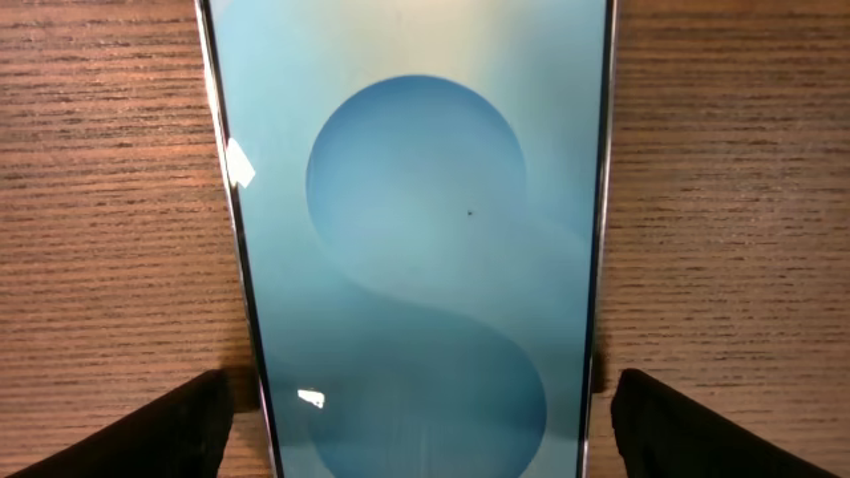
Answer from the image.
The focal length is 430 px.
How far apart are the fingertips and the phone located at 412,114? Roughly is fine. -> The phone located at 412,114 sits 2 inches from the gripper's fingertips.
